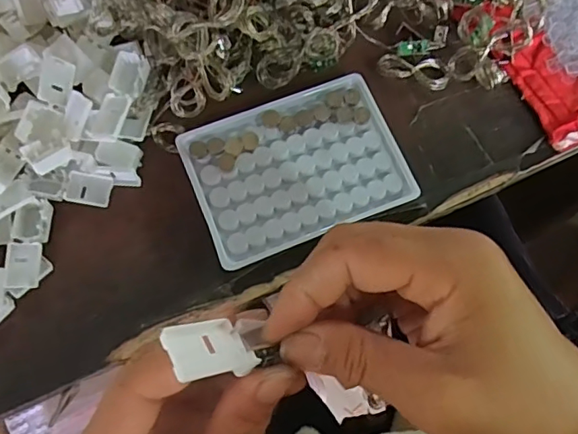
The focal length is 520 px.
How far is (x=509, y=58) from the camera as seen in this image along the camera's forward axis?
0.350 meters

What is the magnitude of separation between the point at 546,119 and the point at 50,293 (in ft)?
1.094

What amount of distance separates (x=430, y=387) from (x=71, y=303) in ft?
0.721

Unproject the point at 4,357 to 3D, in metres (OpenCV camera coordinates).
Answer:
(-0.166, 0.082, 0.302)

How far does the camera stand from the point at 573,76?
351 millimetres

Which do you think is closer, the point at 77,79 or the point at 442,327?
the point at 442,327

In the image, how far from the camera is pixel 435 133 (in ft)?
1.137

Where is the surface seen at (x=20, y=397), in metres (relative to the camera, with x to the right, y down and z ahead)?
(-0.156, 0.105, 0.300)

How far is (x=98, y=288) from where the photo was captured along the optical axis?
30.8 centimetres

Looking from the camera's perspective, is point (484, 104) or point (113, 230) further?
point (484, 104)

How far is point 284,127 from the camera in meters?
0.336

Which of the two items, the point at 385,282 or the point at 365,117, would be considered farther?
the point at 365,117

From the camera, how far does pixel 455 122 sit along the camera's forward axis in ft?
1.145

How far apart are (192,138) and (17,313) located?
0.486 feet

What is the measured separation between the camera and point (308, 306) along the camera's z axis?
0.612ft

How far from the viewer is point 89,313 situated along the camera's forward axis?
12.00 inches

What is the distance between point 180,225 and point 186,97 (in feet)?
0.285

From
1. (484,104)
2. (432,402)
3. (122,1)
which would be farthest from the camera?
(484,104)

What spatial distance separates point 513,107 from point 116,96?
0.260m

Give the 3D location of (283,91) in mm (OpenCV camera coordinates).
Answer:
(-4, -86, 356)

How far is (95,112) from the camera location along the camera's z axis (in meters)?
0.313

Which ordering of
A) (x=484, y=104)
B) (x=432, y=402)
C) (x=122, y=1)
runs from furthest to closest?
(x=484, y=104)
(x=122, y=1)
(x=432, y=402)

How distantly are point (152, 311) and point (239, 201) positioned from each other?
0.278 feet
